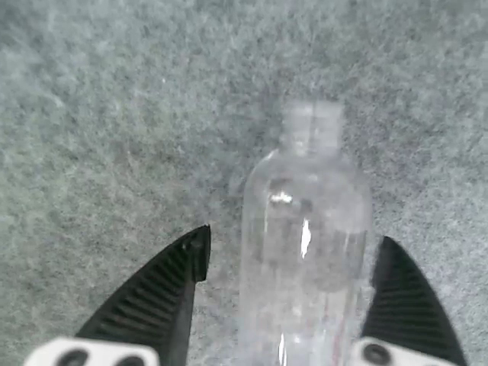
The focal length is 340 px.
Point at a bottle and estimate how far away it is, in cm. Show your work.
Pixel: (307, 209)
Edges: (241, 232), (365, 237)
Size in pixels = sqrt((365 - 241)^2 + (237 - 232)^2) = 124 px
True size: about 4.9 cm
Depth = focal length * true size / size in pixels = 340 * 4.9 / 124 = 13.4 cm
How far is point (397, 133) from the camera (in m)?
0.131
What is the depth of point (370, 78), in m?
0.123
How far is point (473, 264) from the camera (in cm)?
15.7
